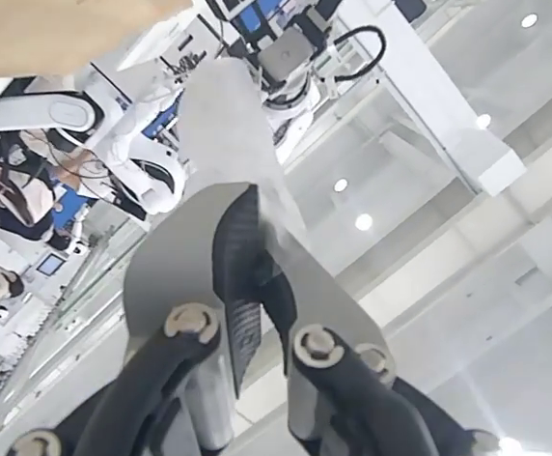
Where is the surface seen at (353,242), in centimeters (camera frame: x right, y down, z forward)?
(109.2, 20.9, 653.2)

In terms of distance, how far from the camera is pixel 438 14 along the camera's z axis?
5.796 m

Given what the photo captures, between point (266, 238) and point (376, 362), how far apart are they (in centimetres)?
4.4

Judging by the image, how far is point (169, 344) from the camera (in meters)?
0.088

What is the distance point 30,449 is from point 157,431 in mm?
21

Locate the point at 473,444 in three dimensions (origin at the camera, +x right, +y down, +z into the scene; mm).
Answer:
(32, 35, 76)

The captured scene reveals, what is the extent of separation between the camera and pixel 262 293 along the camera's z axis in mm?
115

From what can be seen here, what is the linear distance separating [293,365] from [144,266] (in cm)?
4.3

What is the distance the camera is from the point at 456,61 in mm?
5842

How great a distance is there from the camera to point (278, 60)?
18.45 inches

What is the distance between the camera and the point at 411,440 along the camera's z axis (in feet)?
0.239

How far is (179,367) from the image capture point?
0.085 m

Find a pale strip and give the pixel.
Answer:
(232, 128)

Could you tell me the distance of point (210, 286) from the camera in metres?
0.101
